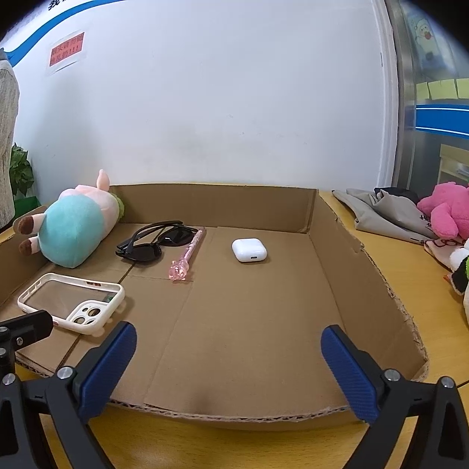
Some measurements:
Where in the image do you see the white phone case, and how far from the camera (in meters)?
(72, 302), 0.222 m

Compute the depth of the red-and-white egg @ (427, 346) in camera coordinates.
not in this picture

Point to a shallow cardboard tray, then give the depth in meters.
(339, 239), 0.246 m

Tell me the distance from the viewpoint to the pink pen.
0.305 m

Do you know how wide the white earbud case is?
0.045 m

